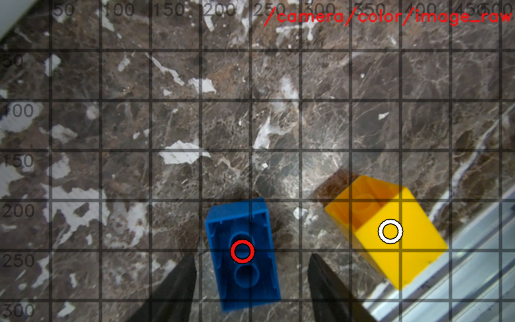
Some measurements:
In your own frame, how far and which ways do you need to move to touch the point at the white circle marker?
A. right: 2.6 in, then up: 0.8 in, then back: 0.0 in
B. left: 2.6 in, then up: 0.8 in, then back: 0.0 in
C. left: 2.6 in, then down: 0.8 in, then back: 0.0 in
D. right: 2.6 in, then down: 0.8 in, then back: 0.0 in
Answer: A
